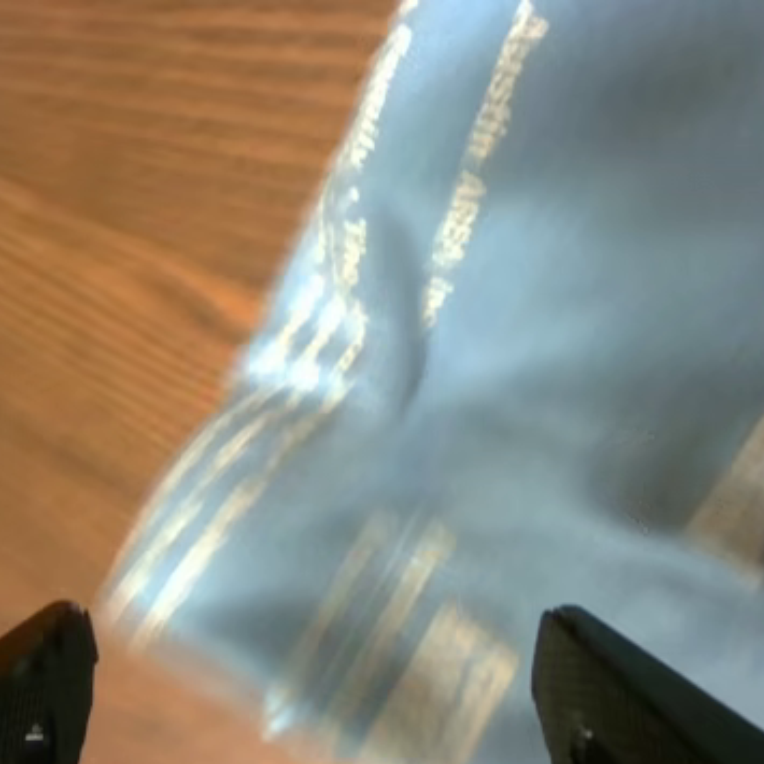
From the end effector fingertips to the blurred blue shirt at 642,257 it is four inches.
